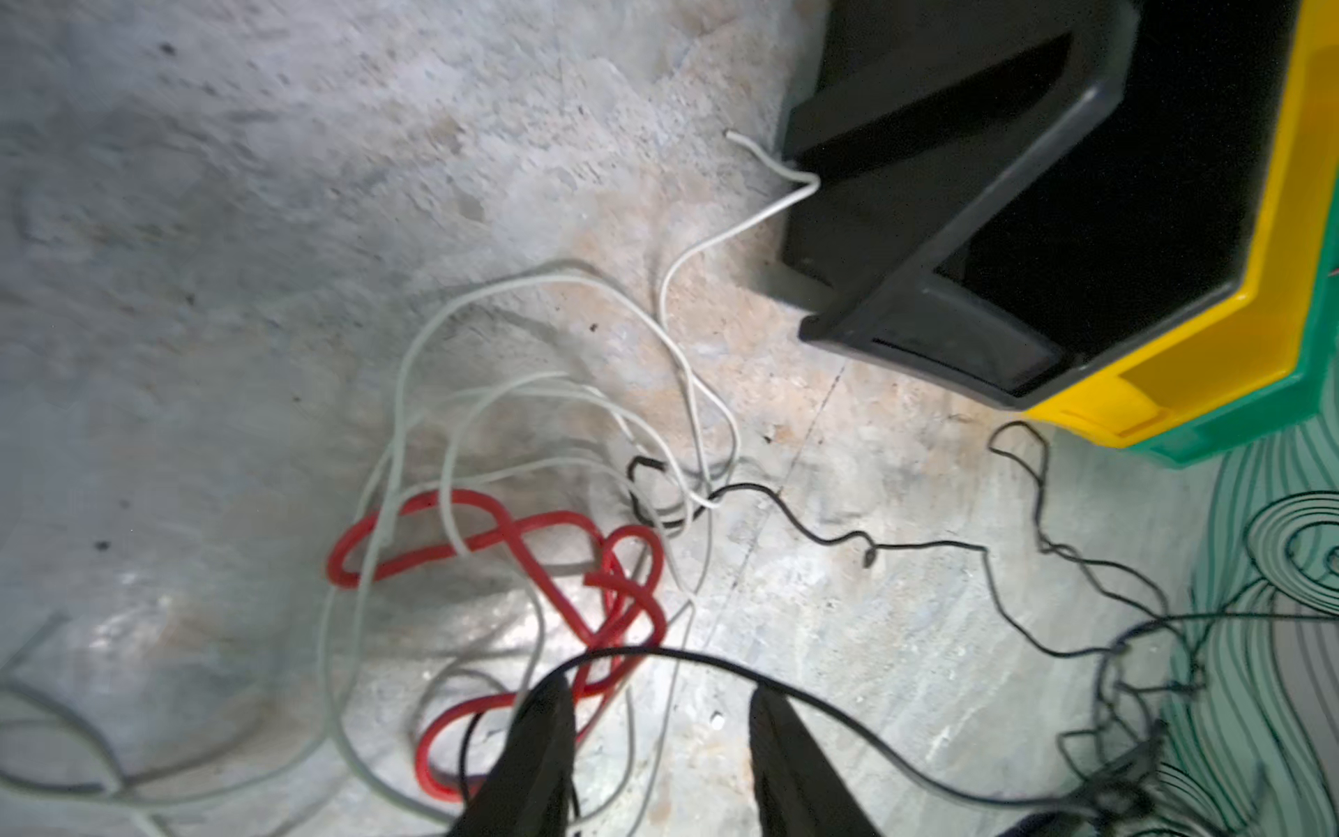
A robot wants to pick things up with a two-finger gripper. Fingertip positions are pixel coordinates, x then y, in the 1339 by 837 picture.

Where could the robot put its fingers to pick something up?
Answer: [[525, 739], [715, 536]]

